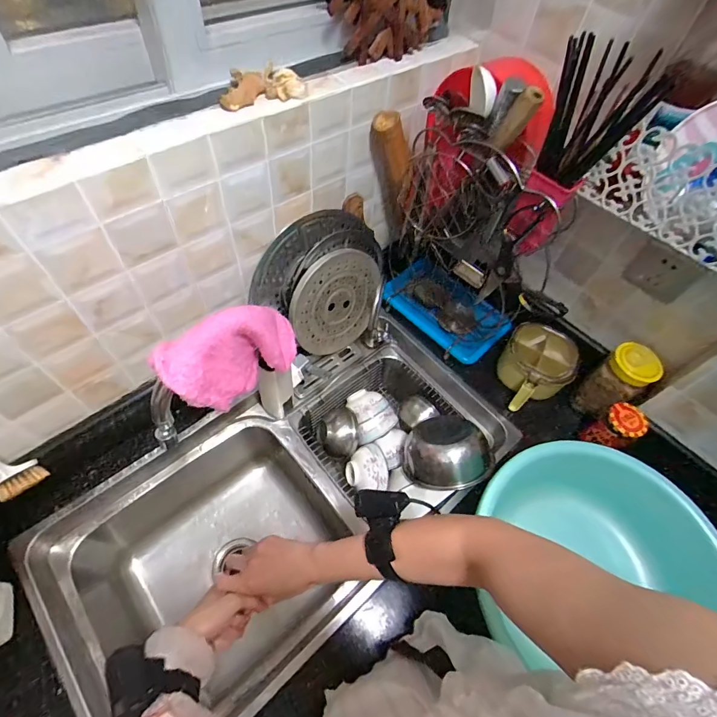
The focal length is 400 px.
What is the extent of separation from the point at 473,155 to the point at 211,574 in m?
0.952

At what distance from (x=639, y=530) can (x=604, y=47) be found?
0.706m

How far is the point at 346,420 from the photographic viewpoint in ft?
2.744

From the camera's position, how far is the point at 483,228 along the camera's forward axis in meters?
0.649

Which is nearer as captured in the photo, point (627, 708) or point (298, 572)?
point (627, 708)

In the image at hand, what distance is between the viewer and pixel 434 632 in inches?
20.07

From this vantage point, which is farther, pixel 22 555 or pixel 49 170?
pixel 22 555

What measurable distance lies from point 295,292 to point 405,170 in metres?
0.283

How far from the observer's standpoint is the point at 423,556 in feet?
1.480

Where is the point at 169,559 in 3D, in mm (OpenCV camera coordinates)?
(-397, 423, 839)

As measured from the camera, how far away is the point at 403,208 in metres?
0.730

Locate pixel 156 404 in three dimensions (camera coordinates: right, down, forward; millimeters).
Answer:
(-244, 56, 483)

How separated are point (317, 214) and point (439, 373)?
1.388 ft

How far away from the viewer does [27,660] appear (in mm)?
537

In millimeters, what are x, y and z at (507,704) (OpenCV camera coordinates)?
(99, 230, 265)

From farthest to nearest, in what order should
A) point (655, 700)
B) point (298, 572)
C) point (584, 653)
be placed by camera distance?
point (298, 572) > point (584, 653) > point (655, 700)

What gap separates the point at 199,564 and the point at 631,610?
838 mm

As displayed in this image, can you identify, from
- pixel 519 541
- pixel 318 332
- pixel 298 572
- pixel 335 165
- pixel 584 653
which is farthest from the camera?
pixel 318 332

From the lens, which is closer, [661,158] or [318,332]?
[661,158]

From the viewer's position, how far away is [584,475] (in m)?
0.681

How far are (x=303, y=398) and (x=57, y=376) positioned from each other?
41.5 centimetres

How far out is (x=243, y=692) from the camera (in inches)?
22.23

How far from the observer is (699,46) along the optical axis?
1.460 ft
